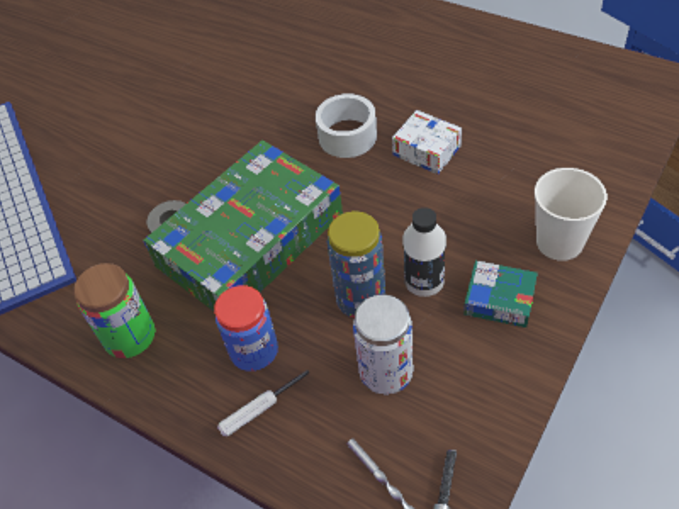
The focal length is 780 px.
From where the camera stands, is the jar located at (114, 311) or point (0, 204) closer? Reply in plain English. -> Closer: the jar located at (114, 311)
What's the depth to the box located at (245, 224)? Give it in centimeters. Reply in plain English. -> Its depth is about 107.5 cm.
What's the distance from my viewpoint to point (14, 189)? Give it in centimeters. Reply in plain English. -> Maybe 122.1 cm.
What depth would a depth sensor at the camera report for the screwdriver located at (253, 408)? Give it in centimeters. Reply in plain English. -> Roughly 96.1 cm.
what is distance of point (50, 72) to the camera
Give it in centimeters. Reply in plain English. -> Somewhere near 141.4 cm.
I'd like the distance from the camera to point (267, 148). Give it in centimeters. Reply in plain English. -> I'd estimate 115.9 cm.
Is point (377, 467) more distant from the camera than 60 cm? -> Yes.
